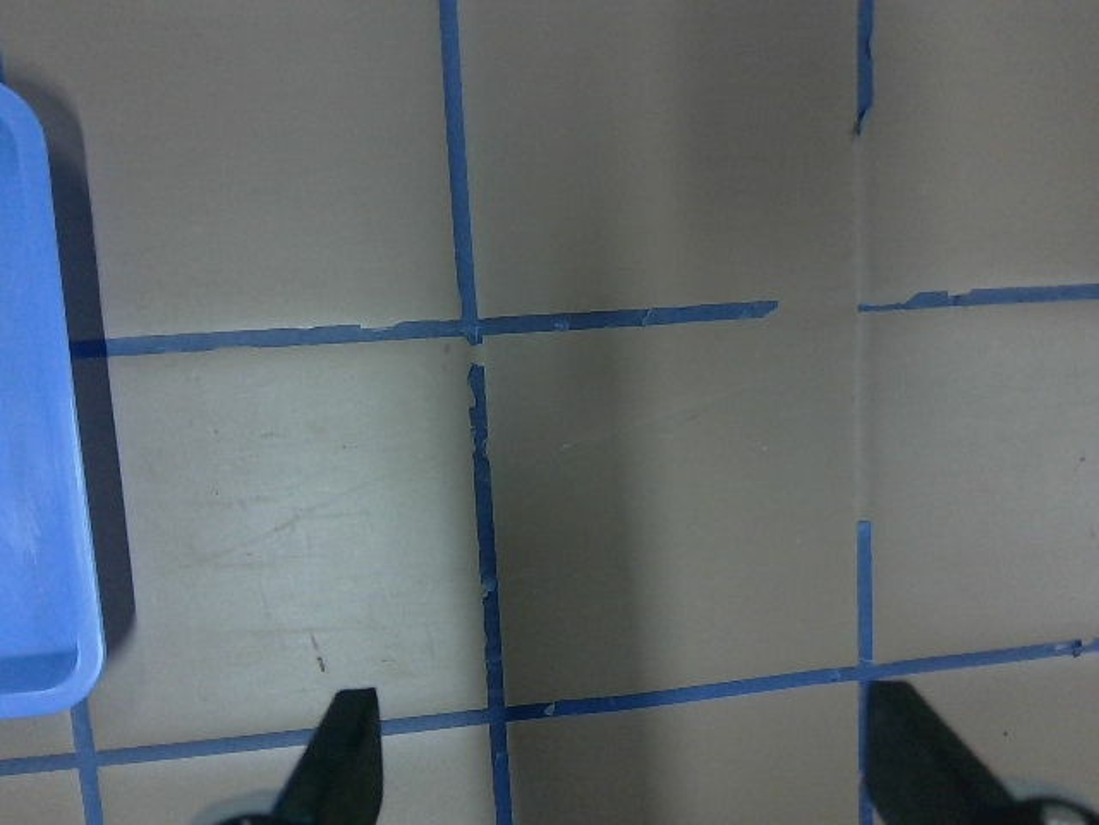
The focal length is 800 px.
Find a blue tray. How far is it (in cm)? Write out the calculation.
Location: (52, 623)
Edge pixels: (52, 205), (52, 710)
Apparent size = 710 − 205 = 505 px
True size ≈ 26.7 cm
Depth = focal length × true size ÷ apparent size = 800 × 26.7 ÷ 505 = 42.3 cm
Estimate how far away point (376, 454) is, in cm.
46.2
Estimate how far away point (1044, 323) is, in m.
0.505
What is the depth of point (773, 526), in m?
0.498
